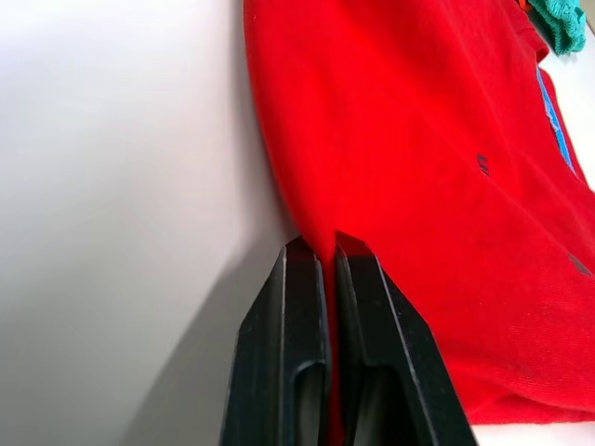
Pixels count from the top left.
From the lens, the surface at <534, 94> is about 23.1 centimetres away.
The depth of the surface at <259, 100> is 10.2 centimetres.
Ranking the surface at <546, 215> and the surface at <240, 85> by depth, the farther comes out as the surface at <546, 215>.
The surface at <179, 315> lies at roughly 8.1 centimetres from the camera.
The distance from the surface at <240, 85> to the surface at <534, 94> is 21.1 centimetres.
The surface at <449, 129> lies at roughly 15.2 centimetres from the camera.
The estimated depth of the surface at <421, 216> from the camera is 11.9 centimetres.
